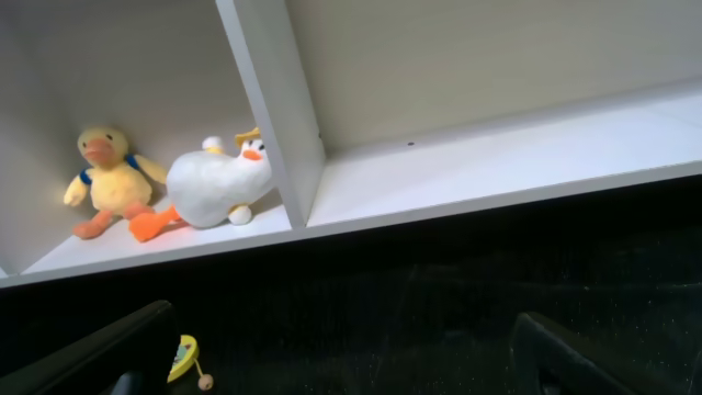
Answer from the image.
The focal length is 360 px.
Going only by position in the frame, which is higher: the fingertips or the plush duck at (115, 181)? the plush duck at (115, 181)
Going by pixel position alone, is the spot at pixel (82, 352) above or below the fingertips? below
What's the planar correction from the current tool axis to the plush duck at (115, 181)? 28.1 centimeters left; 10.5 centimeters down
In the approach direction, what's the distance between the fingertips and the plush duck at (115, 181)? 30.2 centimeters
